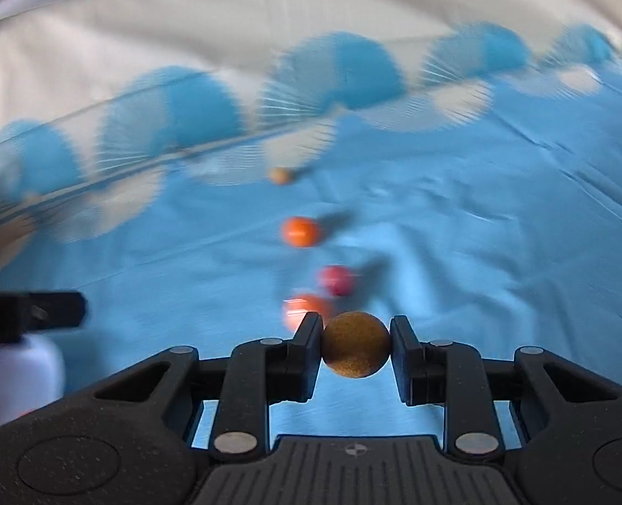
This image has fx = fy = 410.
Q1. The brown-yellow round fruit at (355, 344) closer than 8cm to the lens?
A1. No

Q2. the pale bowl at (41, 362) further from lens than the surface at (117, 41)
A2. No

Q3. Let me know the depth of the patterned backrest at (306, 26). Give it in centimeters. Number only.
A3. 61.7

Q4. Which of these two is further from the camera: the surface at (464, 149), the surface at (192, 102)?
A4. surface at (192, 102)

Q5. Which is closer: the surface at (186, 219), the surface at (621, 62)?
A5. surface at (186, 219)

Q6. Where along the depth axis is the surface at (133, 128), counting from the camera (centimeters)? Number only.
A6. 63.5

